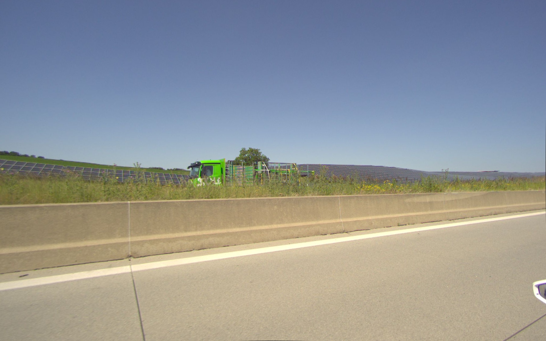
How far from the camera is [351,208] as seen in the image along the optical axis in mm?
7720

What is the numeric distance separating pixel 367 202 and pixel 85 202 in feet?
22.1

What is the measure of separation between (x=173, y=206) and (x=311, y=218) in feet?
10.9

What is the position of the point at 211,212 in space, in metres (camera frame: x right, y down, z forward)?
(-1.30, 0.78, 5.71)

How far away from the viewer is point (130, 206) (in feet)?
16.3

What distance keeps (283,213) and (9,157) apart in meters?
49.8

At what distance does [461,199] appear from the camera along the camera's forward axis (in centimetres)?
1073

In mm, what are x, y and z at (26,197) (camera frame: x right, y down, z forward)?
(-4074, 401, 4587)

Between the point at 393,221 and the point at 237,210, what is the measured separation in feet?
16.5

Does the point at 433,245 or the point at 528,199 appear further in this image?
the point at 528,199

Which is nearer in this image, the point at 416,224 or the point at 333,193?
the point at 333,193

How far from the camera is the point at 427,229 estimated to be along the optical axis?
7.52m

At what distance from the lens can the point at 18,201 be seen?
449cm

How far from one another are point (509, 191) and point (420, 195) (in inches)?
273

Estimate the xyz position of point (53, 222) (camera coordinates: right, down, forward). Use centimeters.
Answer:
(-352, 76, 444)

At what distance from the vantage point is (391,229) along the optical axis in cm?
752

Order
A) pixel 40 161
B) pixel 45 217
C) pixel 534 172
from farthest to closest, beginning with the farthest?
pixel 40 161
pixel 534 172
pixel 45 217

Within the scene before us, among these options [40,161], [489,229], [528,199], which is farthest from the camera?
[40,161]

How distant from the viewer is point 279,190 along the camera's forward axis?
7.11 metres

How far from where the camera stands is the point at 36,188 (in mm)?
5822

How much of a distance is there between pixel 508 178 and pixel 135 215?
19.7 m

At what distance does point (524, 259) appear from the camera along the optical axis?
5132 millimetres

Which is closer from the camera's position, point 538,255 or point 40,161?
point 538,255
